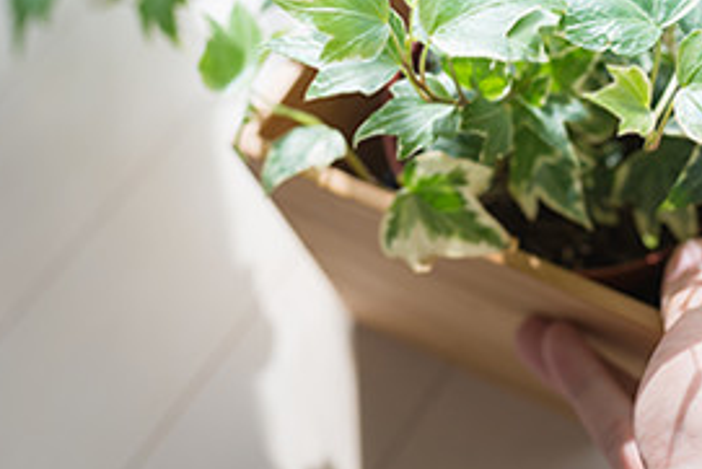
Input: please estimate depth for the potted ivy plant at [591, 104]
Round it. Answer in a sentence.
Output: It's about 0.48 metres away.
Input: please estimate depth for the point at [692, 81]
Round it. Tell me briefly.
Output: 0.39 metres or so.
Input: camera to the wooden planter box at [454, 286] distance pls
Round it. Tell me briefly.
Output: Looks like 0.53 metres.
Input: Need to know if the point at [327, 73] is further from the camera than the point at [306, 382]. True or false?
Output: false
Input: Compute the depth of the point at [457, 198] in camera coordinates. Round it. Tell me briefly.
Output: Roughly 0.46 metres.
